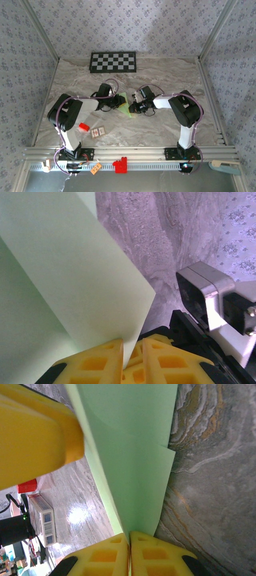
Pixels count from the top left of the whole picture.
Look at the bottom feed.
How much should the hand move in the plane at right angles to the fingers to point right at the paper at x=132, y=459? right 1 millimeter, up 49 millimeters
